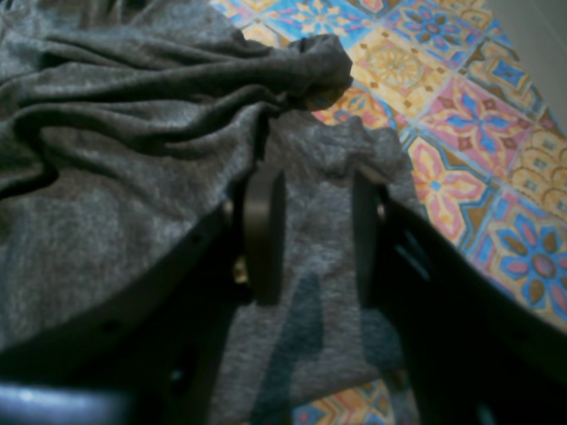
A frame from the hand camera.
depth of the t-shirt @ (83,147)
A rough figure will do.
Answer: Around 8 in.
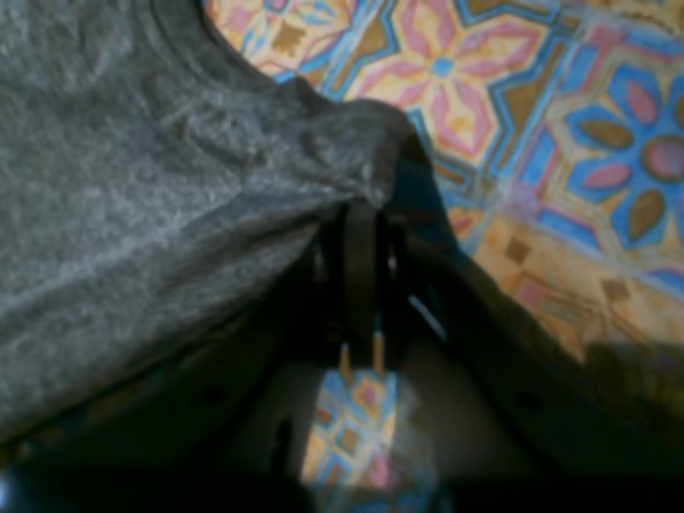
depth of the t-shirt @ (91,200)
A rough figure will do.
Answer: Around 7 in.
